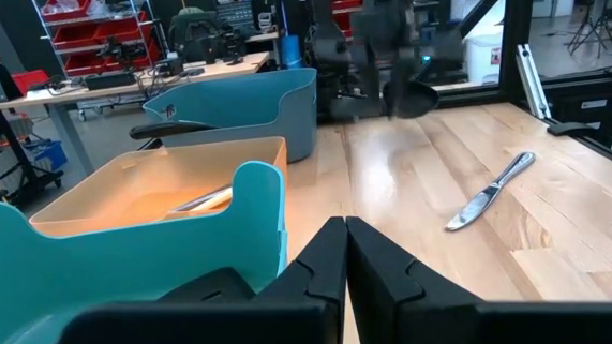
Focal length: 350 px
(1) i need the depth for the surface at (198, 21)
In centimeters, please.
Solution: 325.7 cm
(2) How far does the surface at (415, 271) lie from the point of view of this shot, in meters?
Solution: 0.068 m
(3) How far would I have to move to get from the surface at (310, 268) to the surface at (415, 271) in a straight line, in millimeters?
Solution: 21 mm
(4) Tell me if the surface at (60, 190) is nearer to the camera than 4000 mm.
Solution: yes
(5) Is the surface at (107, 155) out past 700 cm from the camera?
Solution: no
